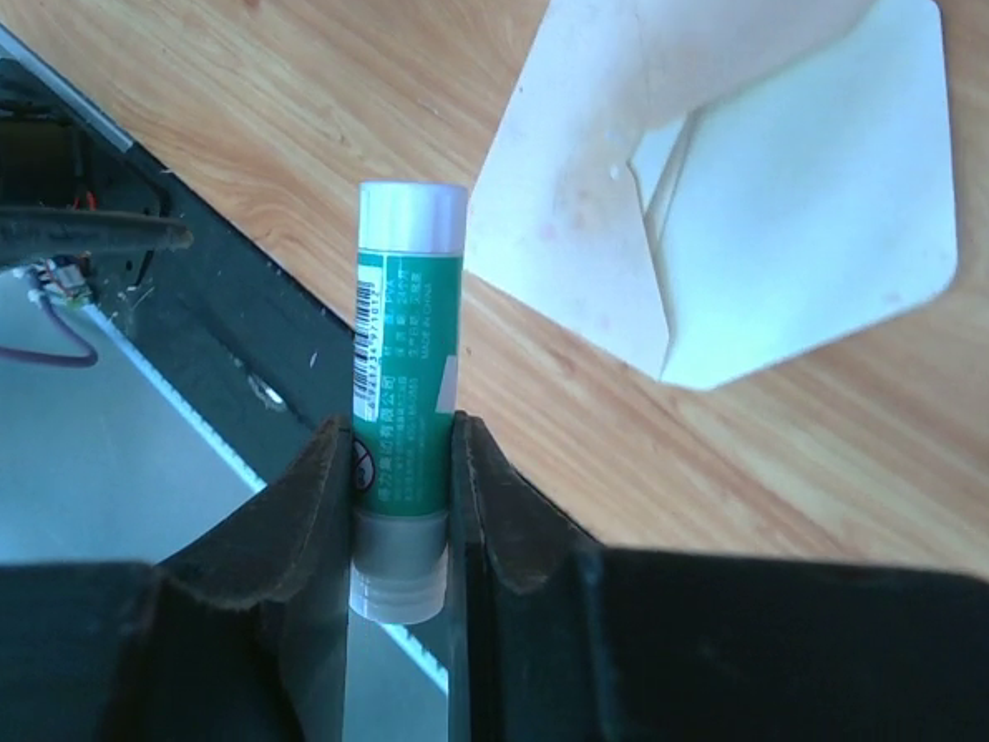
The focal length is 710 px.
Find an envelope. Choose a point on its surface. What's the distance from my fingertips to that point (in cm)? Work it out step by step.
Where the fingertips would meet: pixel (369, 426), depth: about 14.9 cm
Envelope: pixel (714, 219), depth: about 27.3 cm
Forward = object depth - fingertip depth = 27.3 - 14.9 = 12.4 cm
Right of the fingertips: about 12.8 cm
Down from the fingertips: about -6.4 cm
Total distance = sqrt(forward^2 + right^2 + down^2) = sqrt(12.4^2 + 12.8^2 + (-6.4)^2) = 18.9 cm
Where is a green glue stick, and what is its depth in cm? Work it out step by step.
Pixel: (412, 211)
Edge pixels: (391, 621), (414, 183)
Span in the image = sqrt((414 - 391)^2 + (621 - 183)^2) = 439 px
Real span: about 7.9 cm
Depth = focal length * real span / span in the image = 710 * 7.9 / 439 = 12.8 cm
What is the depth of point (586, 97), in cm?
29.2
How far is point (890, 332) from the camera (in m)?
0.249
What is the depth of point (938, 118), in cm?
23.1
